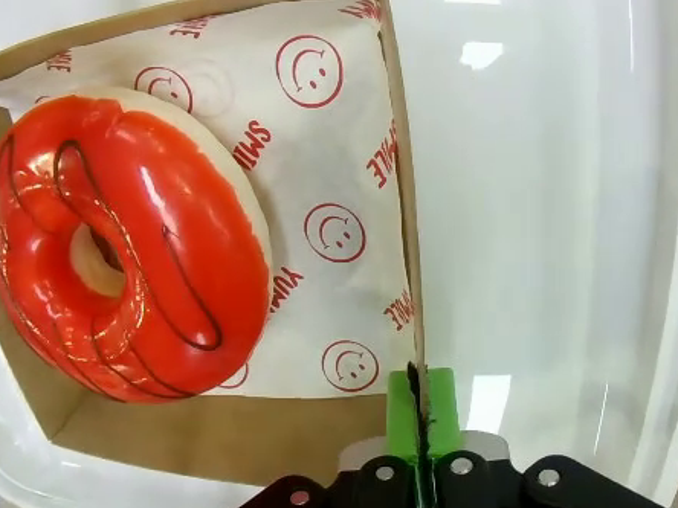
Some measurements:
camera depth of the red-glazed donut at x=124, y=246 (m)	0.134
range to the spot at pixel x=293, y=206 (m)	0.160
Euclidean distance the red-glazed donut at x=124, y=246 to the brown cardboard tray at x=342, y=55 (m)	0.074
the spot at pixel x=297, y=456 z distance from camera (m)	0.170
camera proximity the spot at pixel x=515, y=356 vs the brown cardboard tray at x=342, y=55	brown cardboard tray at x=342, y=55
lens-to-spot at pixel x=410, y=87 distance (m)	0.140
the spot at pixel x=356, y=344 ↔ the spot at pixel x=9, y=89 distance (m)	0.140
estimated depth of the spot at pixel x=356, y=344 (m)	0.175
